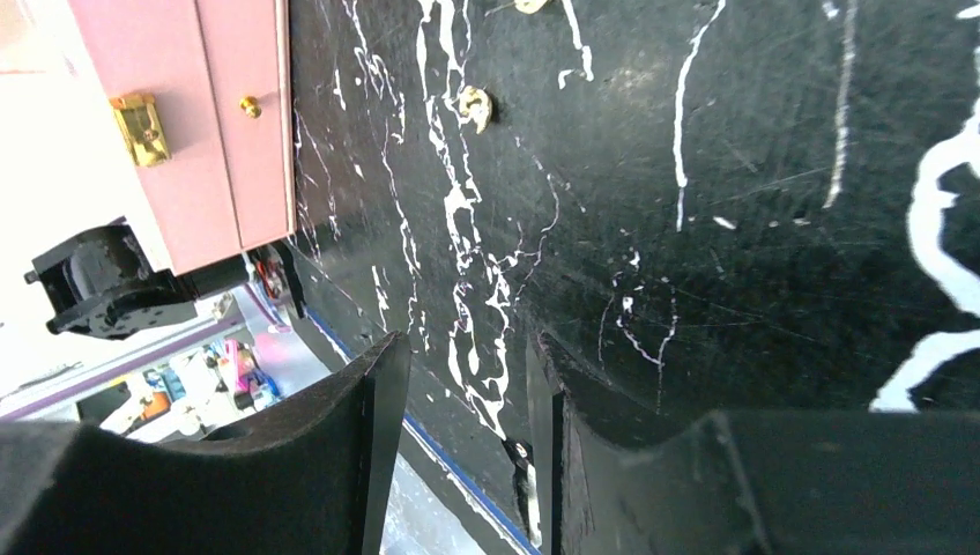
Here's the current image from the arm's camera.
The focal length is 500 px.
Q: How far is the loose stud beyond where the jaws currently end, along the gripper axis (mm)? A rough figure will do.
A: Looks like 45 millimetres.
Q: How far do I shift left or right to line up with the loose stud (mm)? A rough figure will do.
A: Probably 4 millimetres to the right.
